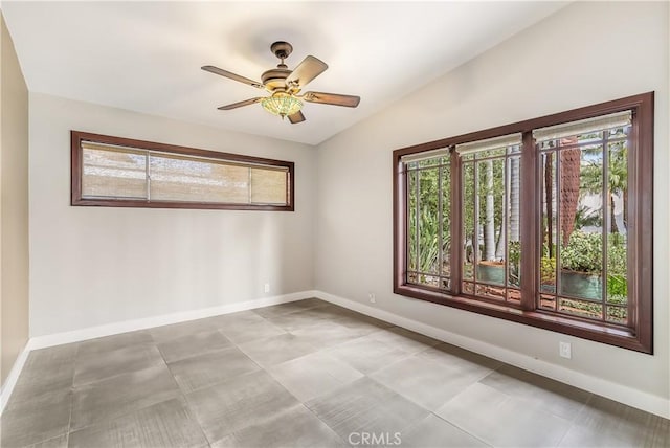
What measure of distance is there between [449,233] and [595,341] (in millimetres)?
1631

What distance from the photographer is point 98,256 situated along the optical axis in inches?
148

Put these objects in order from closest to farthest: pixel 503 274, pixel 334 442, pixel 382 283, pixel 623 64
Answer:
1. pixel 334 442
2. pixel 623 64
3. pixel 503 274
4. pixel 382 283

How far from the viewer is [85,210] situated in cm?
368

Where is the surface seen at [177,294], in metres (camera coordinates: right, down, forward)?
(-2.13, 0.95, 4.33)

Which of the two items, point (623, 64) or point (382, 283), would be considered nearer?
point (623, 64)

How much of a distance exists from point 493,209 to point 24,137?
4.81 meters

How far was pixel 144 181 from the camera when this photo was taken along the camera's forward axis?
409 cm

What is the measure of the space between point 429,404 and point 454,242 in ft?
6.07

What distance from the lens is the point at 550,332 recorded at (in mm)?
2828

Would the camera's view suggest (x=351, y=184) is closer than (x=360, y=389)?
No

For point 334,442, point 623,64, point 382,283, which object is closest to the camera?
point 334,442

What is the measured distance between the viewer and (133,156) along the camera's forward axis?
4012 millimetres

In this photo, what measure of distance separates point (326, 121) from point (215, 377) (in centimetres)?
357

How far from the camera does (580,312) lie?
9.19 feet

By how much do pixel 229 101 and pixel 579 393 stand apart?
4508 mm

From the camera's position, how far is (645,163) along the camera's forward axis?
2.35 m

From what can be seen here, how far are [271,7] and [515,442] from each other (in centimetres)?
344

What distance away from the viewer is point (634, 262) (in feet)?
8.06

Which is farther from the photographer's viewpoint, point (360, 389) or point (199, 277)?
point (199, 277)

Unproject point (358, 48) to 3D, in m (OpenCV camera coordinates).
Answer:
(0.22, -1.67, 3.05)

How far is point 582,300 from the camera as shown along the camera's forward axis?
2785mm

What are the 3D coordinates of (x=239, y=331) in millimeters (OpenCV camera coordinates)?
(-1193, 1336, 3992)
